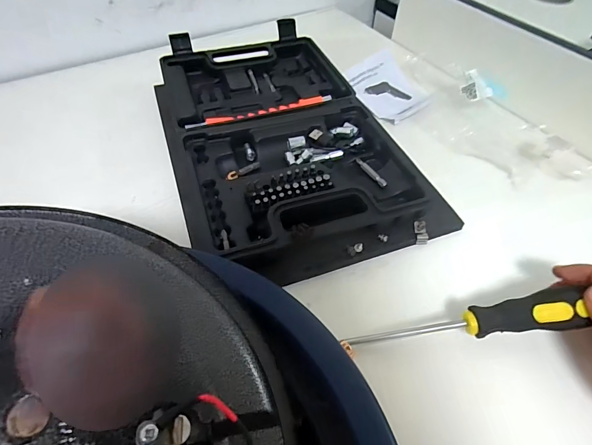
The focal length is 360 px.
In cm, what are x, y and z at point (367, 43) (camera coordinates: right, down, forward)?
(12.8, -31.8, 64.4)

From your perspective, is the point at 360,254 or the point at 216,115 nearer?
the point at 360,254

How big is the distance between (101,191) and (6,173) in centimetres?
10.8

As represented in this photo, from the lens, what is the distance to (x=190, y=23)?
1.864ft

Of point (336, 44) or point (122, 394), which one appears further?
point (336, 44)

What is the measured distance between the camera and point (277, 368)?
0.198m

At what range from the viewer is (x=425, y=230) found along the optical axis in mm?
335

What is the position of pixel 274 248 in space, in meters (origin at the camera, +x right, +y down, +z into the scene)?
(-0.017, 0.021, 0.288)

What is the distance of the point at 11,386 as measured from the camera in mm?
139

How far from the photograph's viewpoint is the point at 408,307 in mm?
302

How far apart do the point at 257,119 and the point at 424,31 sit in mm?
321

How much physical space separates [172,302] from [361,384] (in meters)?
0.101

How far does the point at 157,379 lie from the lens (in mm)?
154

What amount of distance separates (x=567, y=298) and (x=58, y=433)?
306 millimetres

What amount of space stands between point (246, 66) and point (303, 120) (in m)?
0.141

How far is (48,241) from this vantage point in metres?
0.164

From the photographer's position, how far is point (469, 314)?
10.47 inches

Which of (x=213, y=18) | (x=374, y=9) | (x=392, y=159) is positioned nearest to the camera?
(x=392, y=159)

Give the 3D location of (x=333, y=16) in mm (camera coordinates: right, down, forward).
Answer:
(72, -394, 690)

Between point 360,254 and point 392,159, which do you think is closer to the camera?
point 360,254

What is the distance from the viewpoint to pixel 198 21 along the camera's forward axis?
576 mm

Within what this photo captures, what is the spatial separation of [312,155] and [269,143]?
0.163 feet

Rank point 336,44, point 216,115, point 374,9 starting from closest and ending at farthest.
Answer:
point 216,115 < point 336,44 < point 374,9
